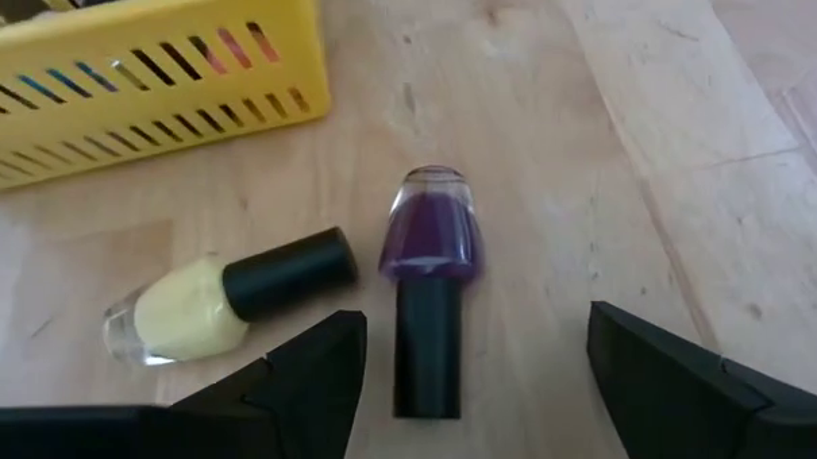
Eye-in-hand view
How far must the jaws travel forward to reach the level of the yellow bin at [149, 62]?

Still 1.7 cm.

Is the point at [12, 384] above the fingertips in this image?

No.

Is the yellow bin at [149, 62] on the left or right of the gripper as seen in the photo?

Left!

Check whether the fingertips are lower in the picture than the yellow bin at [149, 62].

Yes.

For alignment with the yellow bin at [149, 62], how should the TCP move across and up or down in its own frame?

Move the gripper 8.0 cm to the left and 6.0 cm up.

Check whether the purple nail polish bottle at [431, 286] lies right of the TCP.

No

